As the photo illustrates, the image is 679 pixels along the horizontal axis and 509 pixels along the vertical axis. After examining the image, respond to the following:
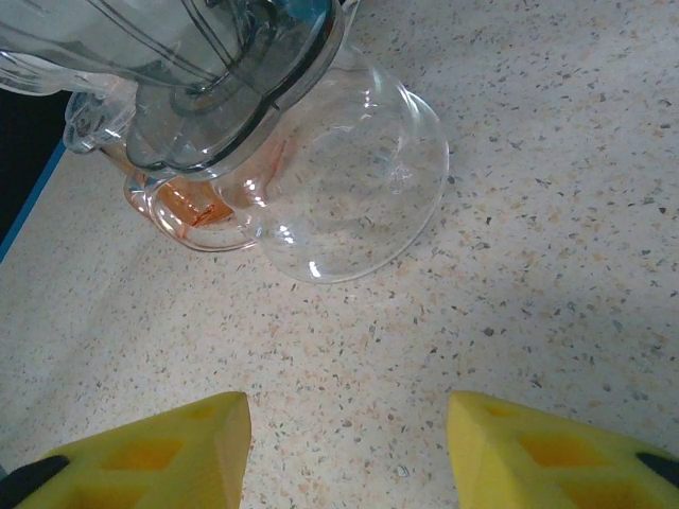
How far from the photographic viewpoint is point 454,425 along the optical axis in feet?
0.291

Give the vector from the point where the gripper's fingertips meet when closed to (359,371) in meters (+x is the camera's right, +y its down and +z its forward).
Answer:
(0.007, 0.015, 0.090)

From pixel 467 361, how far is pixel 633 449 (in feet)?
0.316

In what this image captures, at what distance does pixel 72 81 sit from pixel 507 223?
0.198 m

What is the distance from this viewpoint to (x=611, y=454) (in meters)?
0.063

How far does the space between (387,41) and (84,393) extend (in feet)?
1.029

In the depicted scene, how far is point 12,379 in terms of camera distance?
0.356 meters

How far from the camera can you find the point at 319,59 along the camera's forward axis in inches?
4.61

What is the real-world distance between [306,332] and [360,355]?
3.4cm

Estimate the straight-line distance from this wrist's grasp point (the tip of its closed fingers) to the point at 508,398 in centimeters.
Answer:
8.1

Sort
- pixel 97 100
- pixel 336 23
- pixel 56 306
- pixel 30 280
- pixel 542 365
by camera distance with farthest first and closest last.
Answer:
pixel 30 280 > pixel 56 306 > pixel 97 100 > pixel 542 365 > pixel 336 23

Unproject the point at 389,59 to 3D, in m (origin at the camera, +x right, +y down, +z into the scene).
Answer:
(0.030, -0.122, 0.252)

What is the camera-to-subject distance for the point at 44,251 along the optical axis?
1.409ft

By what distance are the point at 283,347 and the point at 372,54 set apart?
18.9 centimetres

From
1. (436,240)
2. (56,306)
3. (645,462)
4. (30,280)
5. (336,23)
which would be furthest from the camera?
(30,280)

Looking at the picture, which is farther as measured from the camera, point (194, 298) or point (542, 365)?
point (194, 298)

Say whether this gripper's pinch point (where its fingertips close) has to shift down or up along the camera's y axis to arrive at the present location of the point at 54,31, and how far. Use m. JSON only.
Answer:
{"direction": "up", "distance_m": 0.088}

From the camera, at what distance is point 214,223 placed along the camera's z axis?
0.226 metres

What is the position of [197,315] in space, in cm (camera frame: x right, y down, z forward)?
(-8.8, 3.5, 25.6)

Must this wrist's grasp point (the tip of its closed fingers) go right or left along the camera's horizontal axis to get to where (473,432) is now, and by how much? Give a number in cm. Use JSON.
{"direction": "right", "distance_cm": 2.3}

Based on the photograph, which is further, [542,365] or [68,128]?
[68,128]

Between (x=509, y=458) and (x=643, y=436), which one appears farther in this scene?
(x=643, y=436)

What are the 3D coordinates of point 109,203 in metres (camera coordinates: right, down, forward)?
(-0.218, -0.053, 0.388)

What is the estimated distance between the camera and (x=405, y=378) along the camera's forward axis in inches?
6.70

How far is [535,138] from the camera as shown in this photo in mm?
181

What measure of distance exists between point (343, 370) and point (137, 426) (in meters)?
0.121

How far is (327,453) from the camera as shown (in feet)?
0.576
